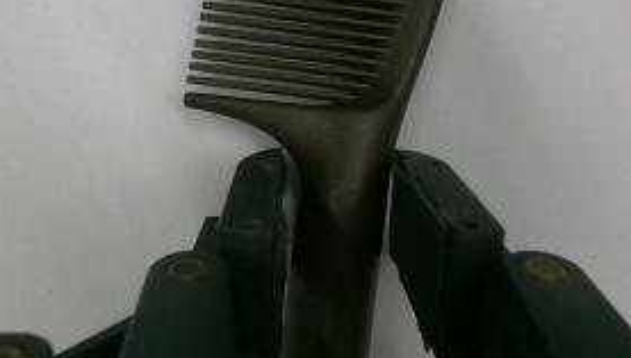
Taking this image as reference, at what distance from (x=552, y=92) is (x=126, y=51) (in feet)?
0.326

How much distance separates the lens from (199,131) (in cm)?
11.1

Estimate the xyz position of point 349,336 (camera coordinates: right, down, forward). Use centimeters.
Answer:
(0.6, 2.9, 9.2)

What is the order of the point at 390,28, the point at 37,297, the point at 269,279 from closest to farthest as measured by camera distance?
the point at 269,279 → the point at 390,28 → the point at 37,297

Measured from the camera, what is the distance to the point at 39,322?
112mm

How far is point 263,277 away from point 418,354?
0.224 feet

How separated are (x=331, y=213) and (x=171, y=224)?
4.2 centimetres

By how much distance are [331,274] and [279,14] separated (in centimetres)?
4.8

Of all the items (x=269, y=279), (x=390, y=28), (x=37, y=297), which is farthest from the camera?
(x=37, y=297)

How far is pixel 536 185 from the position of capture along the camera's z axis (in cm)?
12.1

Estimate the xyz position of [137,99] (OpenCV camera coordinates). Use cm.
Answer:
(-4.0, -1.8, 10.9)

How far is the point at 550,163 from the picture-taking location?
0.121m

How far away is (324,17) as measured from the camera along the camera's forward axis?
90 millimetres

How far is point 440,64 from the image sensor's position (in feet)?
0.379

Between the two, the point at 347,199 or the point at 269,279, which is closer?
the point at 269,279

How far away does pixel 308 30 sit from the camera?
0.090m

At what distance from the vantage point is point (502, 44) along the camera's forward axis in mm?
117

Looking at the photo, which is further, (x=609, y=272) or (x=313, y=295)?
(x=609, y=272)

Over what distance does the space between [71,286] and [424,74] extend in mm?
95

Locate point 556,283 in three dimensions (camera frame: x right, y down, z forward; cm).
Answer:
(3.1, 1.4, 6.6)

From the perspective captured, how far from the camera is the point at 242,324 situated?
0.071m

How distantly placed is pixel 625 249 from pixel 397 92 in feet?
0.258
